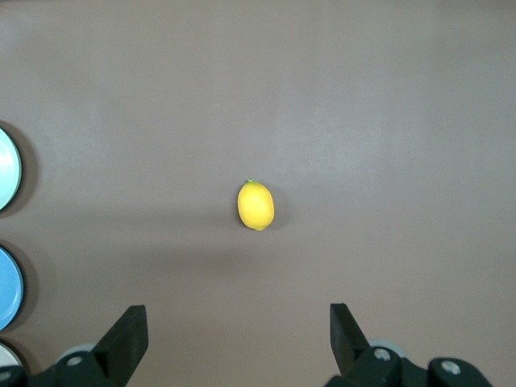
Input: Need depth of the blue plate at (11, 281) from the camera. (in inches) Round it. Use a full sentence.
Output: In camera coordinates, the blue plate at (11, 281) has a depth of 23 inches.
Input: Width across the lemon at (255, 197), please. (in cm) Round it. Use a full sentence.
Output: Edge to edge, the lemon at (255, 197) spans 6 centimeters.
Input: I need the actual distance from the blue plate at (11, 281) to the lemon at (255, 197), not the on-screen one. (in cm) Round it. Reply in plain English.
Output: Straight-line distance, the blue plate at (11, 281) to the lemon at (255, 197): 49 centimeters.
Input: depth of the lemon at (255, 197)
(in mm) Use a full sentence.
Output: The lemon at (255, 197) is at a depth of 525 millimeters.
